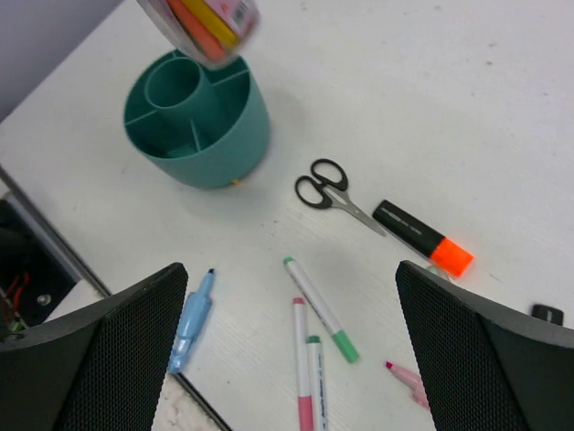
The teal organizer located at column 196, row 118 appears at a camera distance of 14.5 inches.
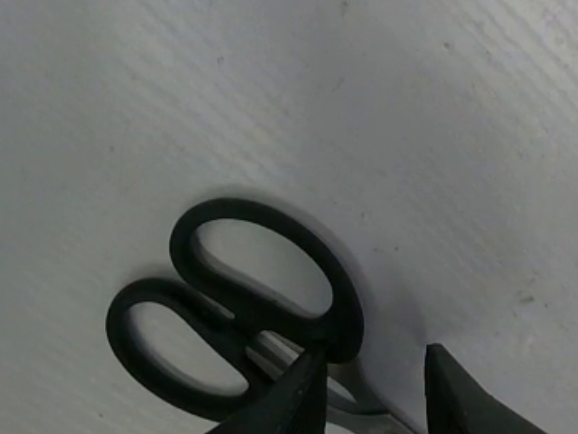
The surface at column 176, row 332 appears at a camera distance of 6.2 inches.
